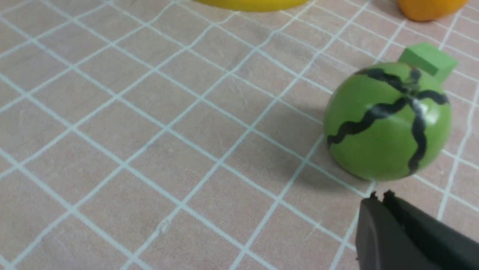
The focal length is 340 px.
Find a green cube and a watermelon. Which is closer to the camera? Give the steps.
Green cube: at (421, 55), depth ~ 28.3 cm
Watermelon: at (388, 115), depth ~ 19.0 cm
Comparison: 19.0 < 28.3
Closer to the camera: watermelon
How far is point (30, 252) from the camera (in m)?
0.183
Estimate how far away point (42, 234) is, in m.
0.189
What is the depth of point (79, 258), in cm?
18.4
